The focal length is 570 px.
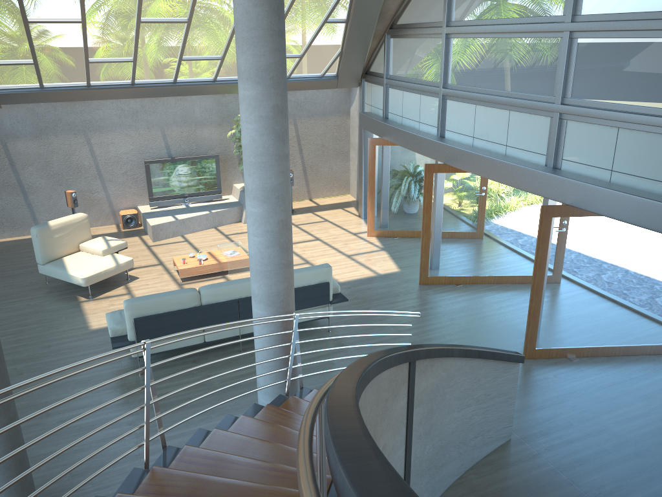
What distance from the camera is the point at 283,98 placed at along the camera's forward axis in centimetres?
442

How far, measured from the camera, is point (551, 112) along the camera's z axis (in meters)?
6.80

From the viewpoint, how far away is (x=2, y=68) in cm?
918

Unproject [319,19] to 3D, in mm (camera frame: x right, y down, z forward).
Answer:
(-192, -3882, 9712)

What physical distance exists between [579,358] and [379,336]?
2508 mm

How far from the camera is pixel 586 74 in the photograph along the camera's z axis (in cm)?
629

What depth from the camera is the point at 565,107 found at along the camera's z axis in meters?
6.54

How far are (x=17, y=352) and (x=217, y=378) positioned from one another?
278 cm

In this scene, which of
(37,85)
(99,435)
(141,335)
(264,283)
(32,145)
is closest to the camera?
(264,283)

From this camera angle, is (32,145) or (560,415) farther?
(32,145)

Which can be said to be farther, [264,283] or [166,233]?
[166,233]

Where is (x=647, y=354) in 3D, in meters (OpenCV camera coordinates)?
(3.97, 1.33, 7.19)

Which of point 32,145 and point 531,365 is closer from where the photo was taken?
point 531,365

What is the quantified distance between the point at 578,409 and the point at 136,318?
5.03m

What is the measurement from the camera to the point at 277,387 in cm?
521

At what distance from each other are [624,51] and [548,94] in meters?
1.08

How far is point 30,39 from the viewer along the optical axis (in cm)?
850

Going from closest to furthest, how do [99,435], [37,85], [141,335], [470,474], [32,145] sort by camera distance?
[470,474] < [99,435] < [141,335] < [37,85] < [32,145]

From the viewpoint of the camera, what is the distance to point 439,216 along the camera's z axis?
8.91 metres

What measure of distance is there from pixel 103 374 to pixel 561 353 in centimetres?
561

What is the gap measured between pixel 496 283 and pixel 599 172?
10.8ft

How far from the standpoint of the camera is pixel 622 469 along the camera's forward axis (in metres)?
5.30

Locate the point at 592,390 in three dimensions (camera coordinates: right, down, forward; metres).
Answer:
(2.96, 1.60, 6.48)
